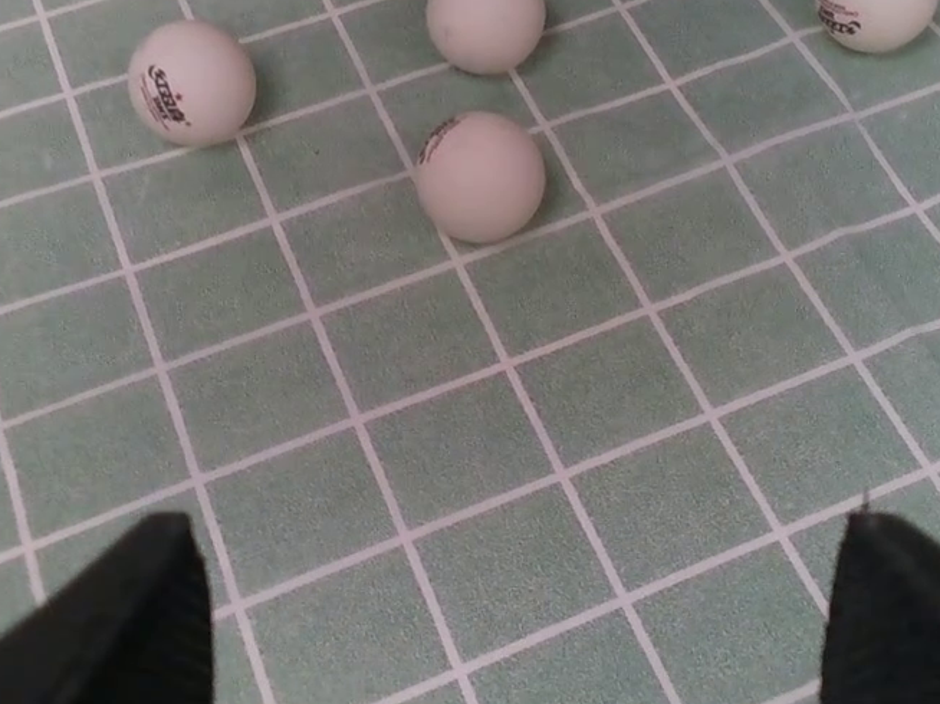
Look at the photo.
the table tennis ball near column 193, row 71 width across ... 0.039 m.
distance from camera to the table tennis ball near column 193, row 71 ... 0.404 m.
